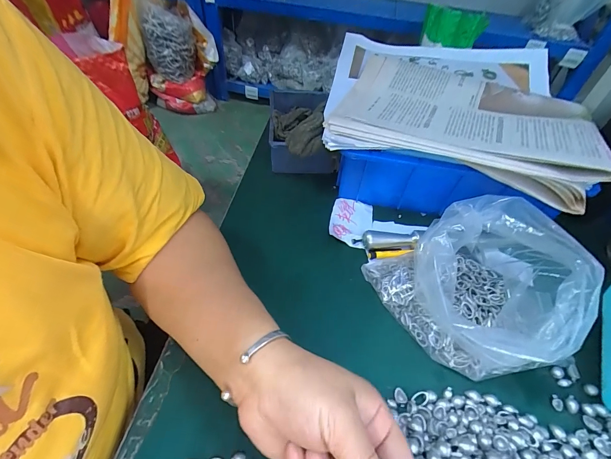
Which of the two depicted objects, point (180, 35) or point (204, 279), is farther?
point (180, 35)

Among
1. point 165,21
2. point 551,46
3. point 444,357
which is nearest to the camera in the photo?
point 444,357

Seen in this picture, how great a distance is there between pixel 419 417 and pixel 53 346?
25.5cm

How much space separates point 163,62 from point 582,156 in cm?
246.8

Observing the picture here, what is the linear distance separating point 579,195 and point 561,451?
0.22m

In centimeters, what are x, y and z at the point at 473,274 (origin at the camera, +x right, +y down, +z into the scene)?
(17.3, 4.6, 32.2)

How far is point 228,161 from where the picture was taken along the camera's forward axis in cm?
178.9

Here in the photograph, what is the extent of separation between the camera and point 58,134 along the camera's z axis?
15.9 cm

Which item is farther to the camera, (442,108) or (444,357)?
(442,108)

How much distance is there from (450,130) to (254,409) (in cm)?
32.4

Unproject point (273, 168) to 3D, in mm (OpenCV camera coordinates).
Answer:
(-46, -87, 446)

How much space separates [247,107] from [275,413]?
252.7 centimetres

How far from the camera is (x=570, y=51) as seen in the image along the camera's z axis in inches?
50.06

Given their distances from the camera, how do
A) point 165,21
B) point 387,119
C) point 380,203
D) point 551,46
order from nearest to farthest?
point 387,119
point 380,203
point 551,46
point 165,21

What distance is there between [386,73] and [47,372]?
45.4 cm

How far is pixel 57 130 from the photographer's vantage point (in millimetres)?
158

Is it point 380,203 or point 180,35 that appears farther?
point 180,35

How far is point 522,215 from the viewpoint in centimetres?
29.5

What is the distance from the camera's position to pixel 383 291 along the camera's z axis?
0.32m

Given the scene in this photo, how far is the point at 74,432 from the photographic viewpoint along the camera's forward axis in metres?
0.19

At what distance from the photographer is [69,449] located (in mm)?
186

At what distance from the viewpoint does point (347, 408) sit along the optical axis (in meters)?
0.17

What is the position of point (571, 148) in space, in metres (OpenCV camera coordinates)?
(0.257, -0.078, 0.301)
